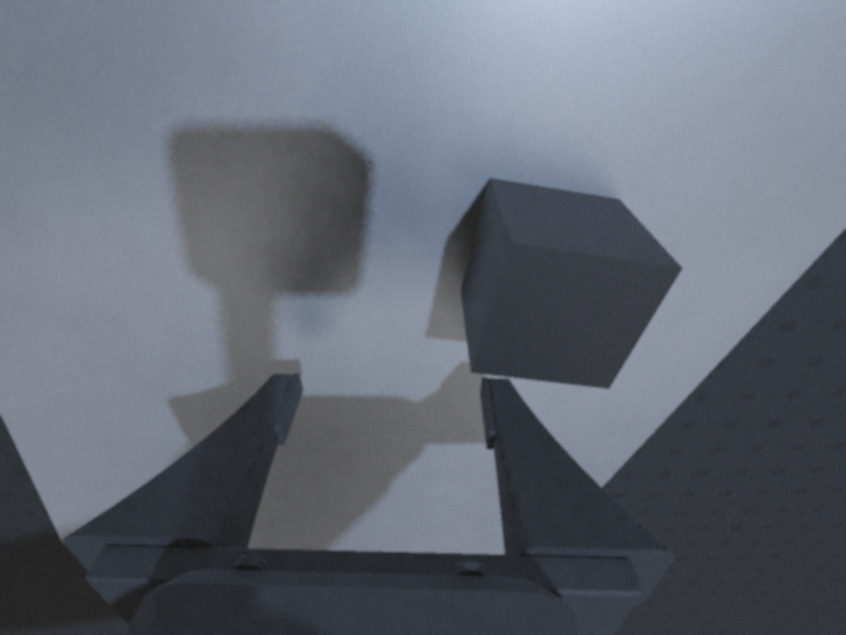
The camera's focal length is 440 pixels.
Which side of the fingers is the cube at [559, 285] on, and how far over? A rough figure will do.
Right by 3 centimetres.
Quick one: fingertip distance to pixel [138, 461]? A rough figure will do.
11 centimetres.
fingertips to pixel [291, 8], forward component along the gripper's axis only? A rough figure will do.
1 centimetre.
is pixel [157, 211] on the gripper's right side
No.
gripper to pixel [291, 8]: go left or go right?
Left.
